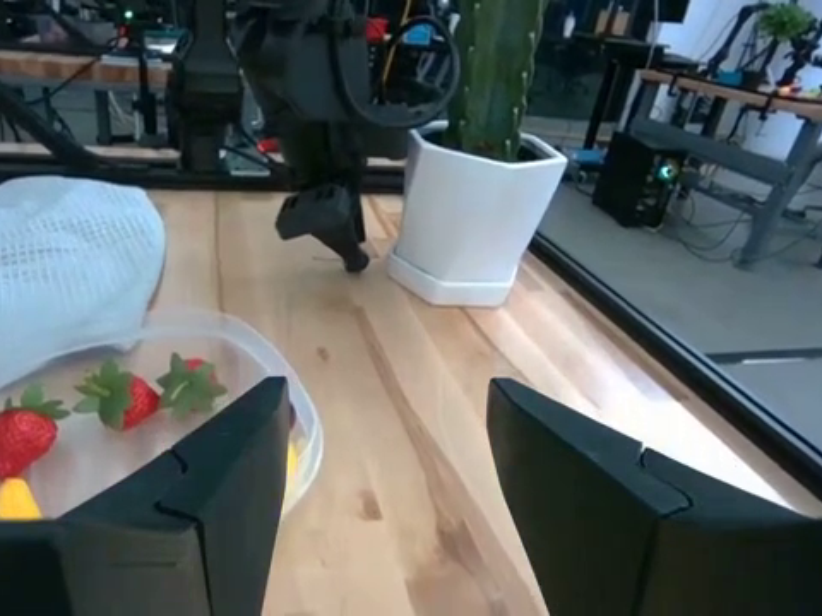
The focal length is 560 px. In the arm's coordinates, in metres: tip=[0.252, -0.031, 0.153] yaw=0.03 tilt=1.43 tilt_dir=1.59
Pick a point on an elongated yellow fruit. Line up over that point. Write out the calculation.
Elongated yellow fruit: pixel (16, 505)
Going straight down, the gripper lands: below the picture
Gap right in the picture ~ -0.146 m
Gap up in the picture ~ 0.085 m
Picture right, in the arm's axes = (cos(yaw), sin(yaw)) = (cos(0.03), sin(0.03)) = (1.000, 0.030)
Picture up, in the arm's axes = (-sin(yaw), cos(yaw)) = (-0.030, 1.000)
Move = gap right * picture right + gap up * picture up = -0.146 * (1.000, 0.030) + 0.085 * (-0.030, 1.000) = (-0.149, 0.081) m
Target = tip + move = (0.252, -0.031) + (-0.149, 0.081) = (0.103, 0.050) m
Distance to move = sqrt((-0.149)**2 + 0.081**2) = 0.170 m
Lined up before moving (within 0.02 m)? 0.170 >= 0.02, so no
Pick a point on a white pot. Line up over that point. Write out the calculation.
White pot: pixel (476, 197)
Going straight down, the gripper lands: below the picture
Gap right in the picture ~ 0.093 m
Gap up in the picture ~ 0.331 m
Picture right, in the arm's axes = (cos(yaw), sin(yaw)) = (cos(0.03), sin(0.03)) = (1.000, 0.030)
Picture up, in the arm's axes = (-sin(yaw), cos(yaw)) = (-0.030, 1.000)
Move = gap right * picture right + gap up * picture up = 0.093 * (1.000, 0.030) + 0.331 * (-0.030, 1.000) = (0.083, 0.334) m
Target = tip + move = (0.252, -0.031) + (0.083, 0.334) = (0.335, 0.303) m
Distance to move = sqrt(0.083**2 + 0.334**2) = 0.344 m
Lined up before moving (within 0.02 m)? 0.344 >= 0.02, so no
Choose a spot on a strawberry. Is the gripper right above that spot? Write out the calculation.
Strawberry: pixel (23, 428)
Going straight down, the gripper lands: below the picture
Gap right in the picture ~ -0.162 m
Gap up in the picture ~ 0.127 m
Picture right, in the arm's axes = (cos(yaw), sin(yaw)) = (cos(0.03), sin(0.03)) = (1.000, 0.030)
Picture up, in the arm's axes = (-sin(yaw), cos(yaw)) = (-0.030, 1.000)
Move = gap right * picture right + gap up * picture up = -0.162 * (1.000, 0.030) + 0.127 * (-0.030, 1.000) = (-0.166, 0.122) m
Target = tip + move = (0.252, -0.031) + (-0.166, 0.122) = (0.086, 0.091) m
Distance to move = sqrt((-0.166)**2 + 0.122**2) = 0.206 m
Lined up (within 0.02 m)? 0.206 >= 0.02, so no
